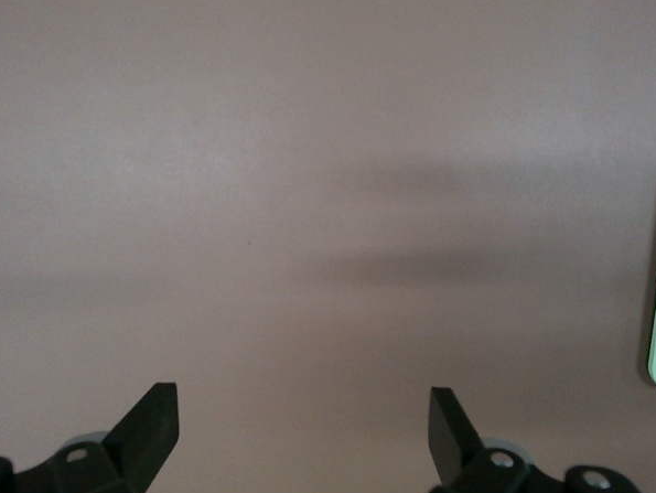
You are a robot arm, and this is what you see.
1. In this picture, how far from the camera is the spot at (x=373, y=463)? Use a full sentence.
Along the camera's viewing axis, the spot at (x=373, y=463) is 488 mm out.
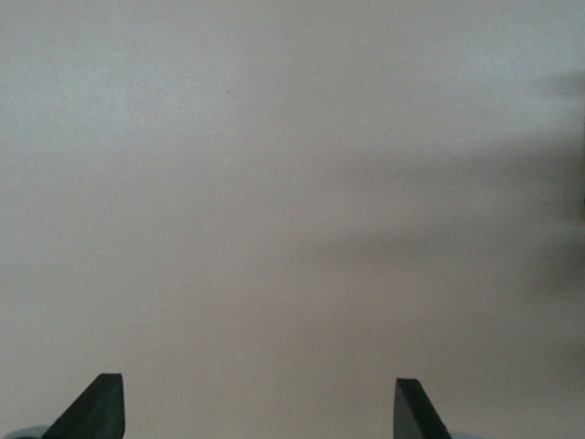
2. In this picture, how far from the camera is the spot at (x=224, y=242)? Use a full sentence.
Along the camera's viewing axis, the spot at (x=224, y=242) is 579 mm out.
